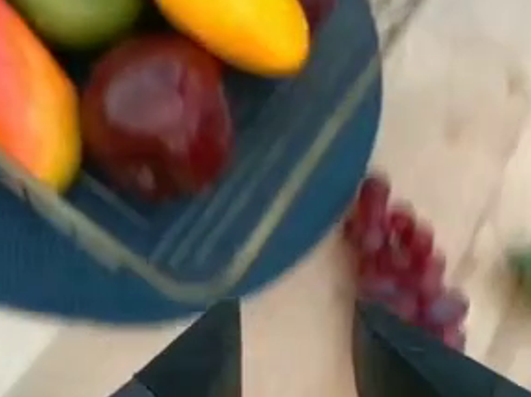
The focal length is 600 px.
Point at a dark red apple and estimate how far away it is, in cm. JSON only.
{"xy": [156, 115], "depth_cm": 27.6}
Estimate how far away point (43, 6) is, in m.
0.297
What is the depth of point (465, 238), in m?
0.426
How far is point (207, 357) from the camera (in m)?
0.079
